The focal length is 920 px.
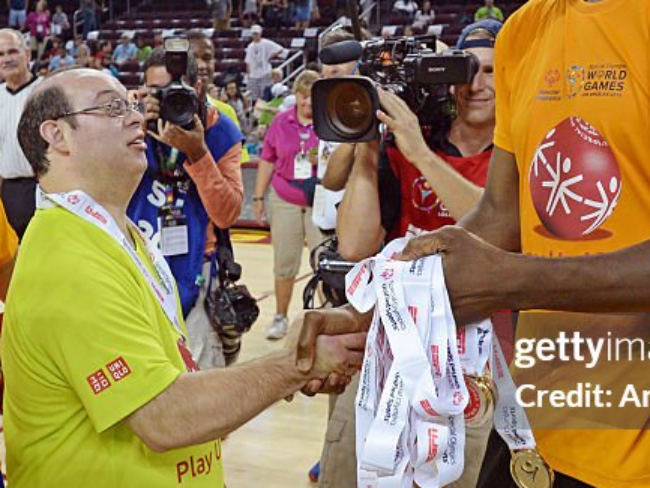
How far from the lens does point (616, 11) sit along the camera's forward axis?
1.38m

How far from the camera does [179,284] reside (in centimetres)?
349

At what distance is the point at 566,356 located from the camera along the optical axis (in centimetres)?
151

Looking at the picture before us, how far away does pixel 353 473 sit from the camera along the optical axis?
99.5 inches

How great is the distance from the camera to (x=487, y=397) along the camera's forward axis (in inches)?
57.6

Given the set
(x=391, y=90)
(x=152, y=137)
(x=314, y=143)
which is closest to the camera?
(x=391, y=90)

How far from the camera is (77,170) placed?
6.18ft

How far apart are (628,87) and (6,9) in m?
20.0

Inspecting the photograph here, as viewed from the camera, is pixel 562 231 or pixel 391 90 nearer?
pixel 562 231

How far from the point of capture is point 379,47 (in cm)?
247

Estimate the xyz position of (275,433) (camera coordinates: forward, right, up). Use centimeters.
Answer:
(425, -22, -86)

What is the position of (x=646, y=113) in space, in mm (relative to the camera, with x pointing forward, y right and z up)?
(1342, 473, 193)

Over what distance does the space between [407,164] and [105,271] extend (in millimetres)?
1246

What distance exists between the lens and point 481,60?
9.11ft

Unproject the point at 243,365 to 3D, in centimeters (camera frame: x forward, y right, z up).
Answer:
(167, -14, -22)

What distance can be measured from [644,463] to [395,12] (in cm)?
1393

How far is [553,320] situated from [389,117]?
3.27ft

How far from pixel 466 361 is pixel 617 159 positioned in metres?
0.38

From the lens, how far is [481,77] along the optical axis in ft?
8.88

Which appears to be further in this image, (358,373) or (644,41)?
(358,373)

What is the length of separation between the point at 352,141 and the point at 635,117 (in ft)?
3.00

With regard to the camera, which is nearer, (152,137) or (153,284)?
(153,284)

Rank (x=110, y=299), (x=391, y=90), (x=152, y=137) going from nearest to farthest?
1. (x=110, y=299)
2. (x=391, y=90)
3. (x=152, y=137)
